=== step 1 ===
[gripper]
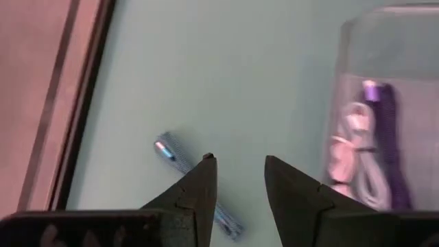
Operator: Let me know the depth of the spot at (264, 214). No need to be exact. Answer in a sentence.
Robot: I'd say 0.28 metres.
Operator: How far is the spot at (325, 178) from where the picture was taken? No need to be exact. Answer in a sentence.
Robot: The spot at (325, 178) sits about 0.27 metres away.
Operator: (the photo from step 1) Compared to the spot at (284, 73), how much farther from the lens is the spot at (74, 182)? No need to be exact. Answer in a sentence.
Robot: It's 0.06 metres deeper.
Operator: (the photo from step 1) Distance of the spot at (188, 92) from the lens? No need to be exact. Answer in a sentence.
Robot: It's roughly 0.32 metres from the lens.
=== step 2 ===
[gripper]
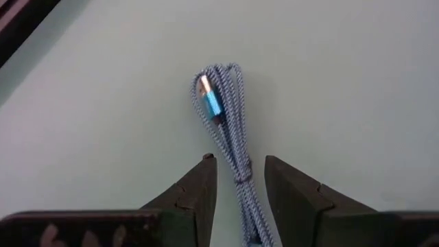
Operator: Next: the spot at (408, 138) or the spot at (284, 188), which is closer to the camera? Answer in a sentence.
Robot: That's the spot at (284, 188).
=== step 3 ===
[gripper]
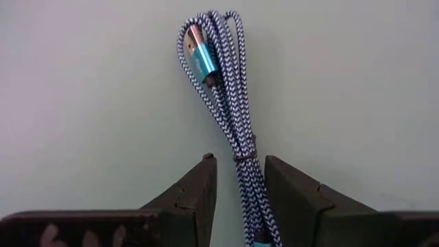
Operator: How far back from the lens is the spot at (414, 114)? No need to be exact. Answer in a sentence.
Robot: It's roughly 0.13 metres from the lens.
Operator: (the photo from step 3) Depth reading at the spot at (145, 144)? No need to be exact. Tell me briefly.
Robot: Somewhere near 0.13 metres.
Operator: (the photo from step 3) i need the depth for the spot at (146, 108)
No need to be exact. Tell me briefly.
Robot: Estimated at 0.13 metres.
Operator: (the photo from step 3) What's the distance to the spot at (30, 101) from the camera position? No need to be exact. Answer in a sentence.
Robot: The spot at (30, 101) sits about 0.13 metres away.
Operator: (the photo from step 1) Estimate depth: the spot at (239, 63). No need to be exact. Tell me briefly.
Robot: Depth: 0.31 metres.
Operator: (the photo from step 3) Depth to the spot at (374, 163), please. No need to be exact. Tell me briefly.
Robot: About 0.12 metres from the camera.
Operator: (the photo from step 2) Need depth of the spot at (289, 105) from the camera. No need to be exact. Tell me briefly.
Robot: Roughly 0.16 metres from the viewpoint.
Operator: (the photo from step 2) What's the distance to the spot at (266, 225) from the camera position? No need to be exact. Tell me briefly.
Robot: 0.15 metres, roughly.
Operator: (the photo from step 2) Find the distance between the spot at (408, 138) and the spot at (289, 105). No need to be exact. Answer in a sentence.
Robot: The distance is about 0.09 metres.
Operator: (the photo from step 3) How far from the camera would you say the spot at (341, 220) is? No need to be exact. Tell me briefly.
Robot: Roughly 0.05 metres from the viewpoint.
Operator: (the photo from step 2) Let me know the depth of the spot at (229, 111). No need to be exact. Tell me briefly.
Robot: 0.15 metres, roughly.
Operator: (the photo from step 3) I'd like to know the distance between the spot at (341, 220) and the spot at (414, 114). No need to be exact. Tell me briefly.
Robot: Roughly 0.12 metres in a straight line.
